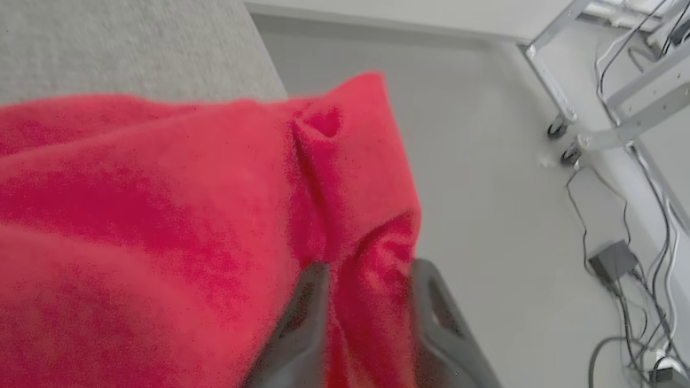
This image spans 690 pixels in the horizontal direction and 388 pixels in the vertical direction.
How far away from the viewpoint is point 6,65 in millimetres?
168

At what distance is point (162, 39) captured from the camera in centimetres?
21.3

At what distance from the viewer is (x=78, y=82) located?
180mm

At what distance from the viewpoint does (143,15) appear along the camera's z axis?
21.6cm

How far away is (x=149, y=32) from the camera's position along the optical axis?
212mm

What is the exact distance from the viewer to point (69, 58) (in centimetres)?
18.3
